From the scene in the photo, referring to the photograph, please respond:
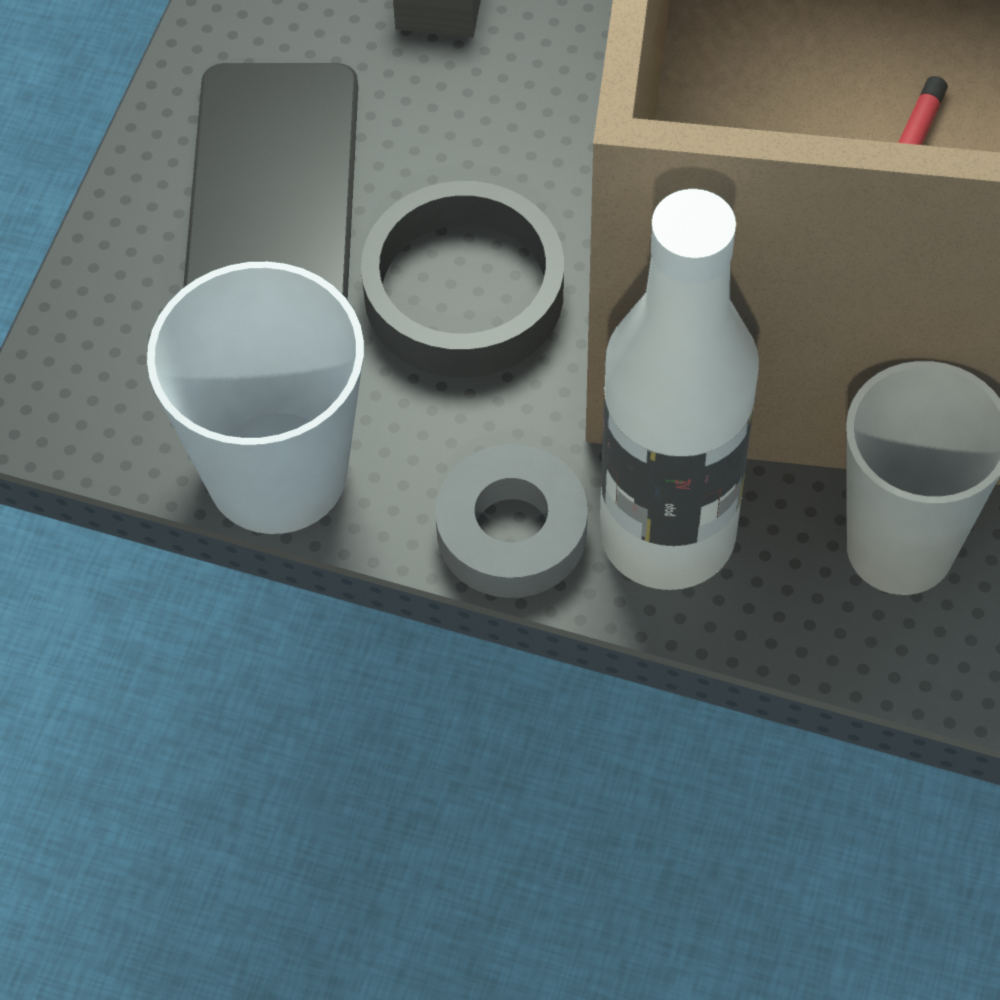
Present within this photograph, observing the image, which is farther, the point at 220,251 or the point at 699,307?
the point at 220,251

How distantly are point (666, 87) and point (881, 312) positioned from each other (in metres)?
0.256

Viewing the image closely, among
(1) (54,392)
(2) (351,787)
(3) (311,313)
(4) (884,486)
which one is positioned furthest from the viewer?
(2) (351,787)

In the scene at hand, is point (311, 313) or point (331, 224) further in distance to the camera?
point (331, 224)

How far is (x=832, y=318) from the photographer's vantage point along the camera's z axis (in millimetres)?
1063

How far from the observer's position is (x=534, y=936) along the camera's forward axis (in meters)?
1.911

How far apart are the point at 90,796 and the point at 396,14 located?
0.868 m

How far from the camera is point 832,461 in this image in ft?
3.808

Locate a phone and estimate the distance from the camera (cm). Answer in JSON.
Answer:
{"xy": [274, 169], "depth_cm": 123.9}

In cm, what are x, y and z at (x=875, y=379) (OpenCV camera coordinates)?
(15.3, -4.9, 107.1)

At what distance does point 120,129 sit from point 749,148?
1.306 ft

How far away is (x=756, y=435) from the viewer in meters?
1.150

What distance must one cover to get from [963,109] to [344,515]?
1.191 feet

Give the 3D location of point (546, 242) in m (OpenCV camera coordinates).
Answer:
(0.021, -0.117, 1.198)

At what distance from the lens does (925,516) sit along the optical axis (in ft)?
3.461

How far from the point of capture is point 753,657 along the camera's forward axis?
1120 mm

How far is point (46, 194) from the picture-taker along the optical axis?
7.356 feet

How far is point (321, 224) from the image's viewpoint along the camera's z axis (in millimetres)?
1224
